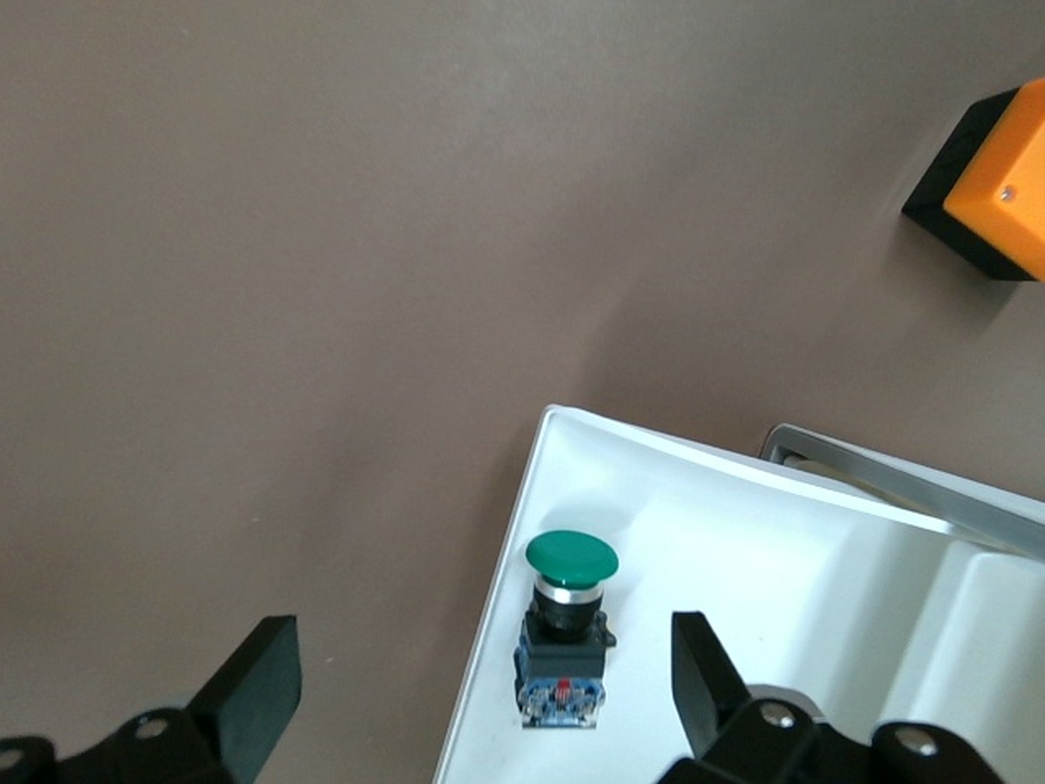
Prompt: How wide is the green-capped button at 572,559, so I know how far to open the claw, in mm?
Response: 37 mm

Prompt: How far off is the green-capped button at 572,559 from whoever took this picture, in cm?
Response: 25.6 cm

